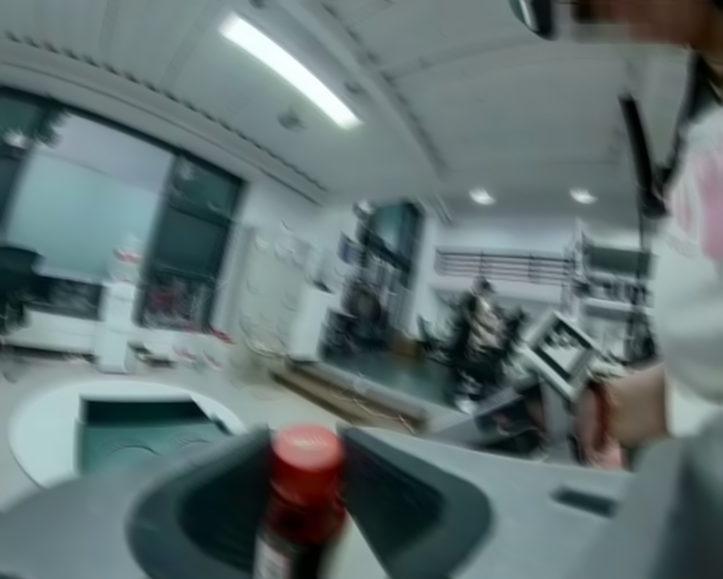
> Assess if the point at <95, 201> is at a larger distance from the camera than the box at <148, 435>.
yes
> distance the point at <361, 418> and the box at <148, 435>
approx. 2.26 m
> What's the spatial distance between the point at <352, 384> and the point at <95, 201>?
approx. 3.58 m
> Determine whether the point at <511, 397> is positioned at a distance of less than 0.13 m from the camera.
no
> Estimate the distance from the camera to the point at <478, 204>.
approx. 6.69 m
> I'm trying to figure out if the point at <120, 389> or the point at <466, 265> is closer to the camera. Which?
the point at <120, 389>
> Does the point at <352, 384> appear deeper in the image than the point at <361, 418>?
yes
